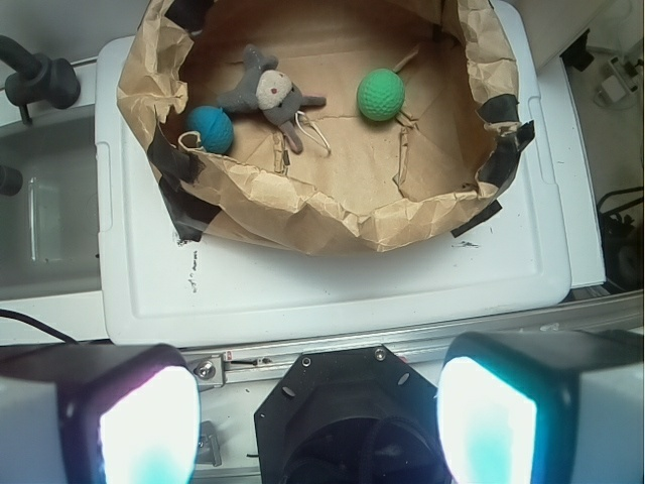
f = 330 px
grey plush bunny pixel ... (264, 91)
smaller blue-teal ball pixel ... (210, 127)
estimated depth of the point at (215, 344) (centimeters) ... 27.9
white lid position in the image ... (303, 292)
